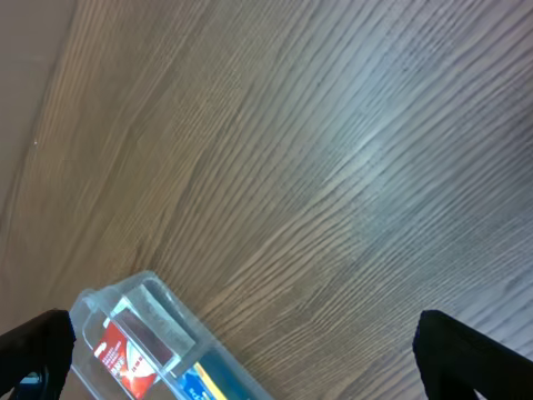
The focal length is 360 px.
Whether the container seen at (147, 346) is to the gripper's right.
No
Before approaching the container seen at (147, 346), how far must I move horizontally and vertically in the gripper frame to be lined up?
4.4 inches to the left, 10.5 inches down
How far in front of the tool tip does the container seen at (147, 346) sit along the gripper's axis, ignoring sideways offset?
9.6 inches
